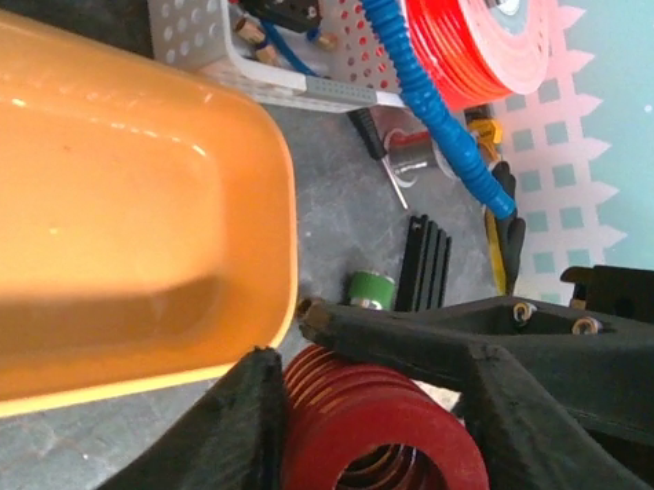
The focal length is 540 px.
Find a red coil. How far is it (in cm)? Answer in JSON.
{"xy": [380, 461], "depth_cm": 8.9}
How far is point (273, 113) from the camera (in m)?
0.444
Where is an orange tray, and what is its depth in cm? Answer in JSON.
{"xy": [114, 211], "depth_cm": 31.9}
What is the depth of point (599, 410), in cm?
10.6
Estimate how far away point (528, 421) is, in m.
0.064
